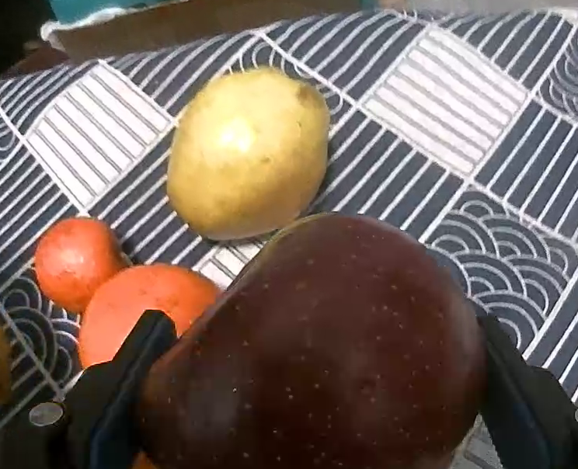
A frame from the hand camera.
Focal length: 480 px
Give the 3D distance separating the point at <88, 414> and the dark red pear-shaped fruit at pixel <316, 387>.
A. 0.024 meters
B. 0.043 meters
B
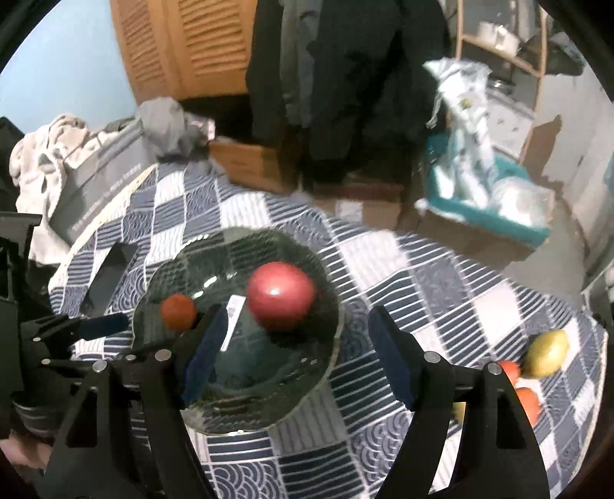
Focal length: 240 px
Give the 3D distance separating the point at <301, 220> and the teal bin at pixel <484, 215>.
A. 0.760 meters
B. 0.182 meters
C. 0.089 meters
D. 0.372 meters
D
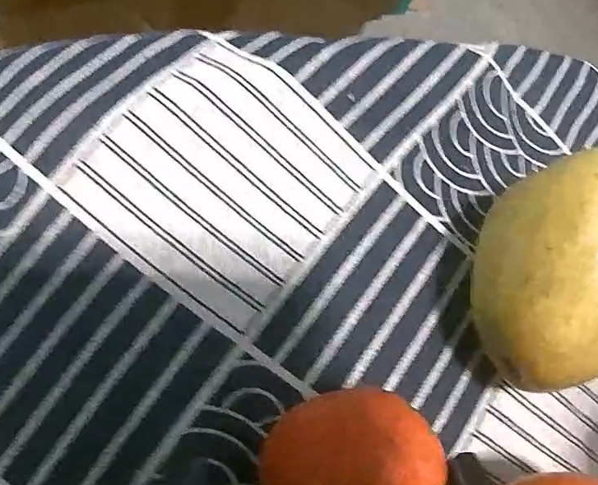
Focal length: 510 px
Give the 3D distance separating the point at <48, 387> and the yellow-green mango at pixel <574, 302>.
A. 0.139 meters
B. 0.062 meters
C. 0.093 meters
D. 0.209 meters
A
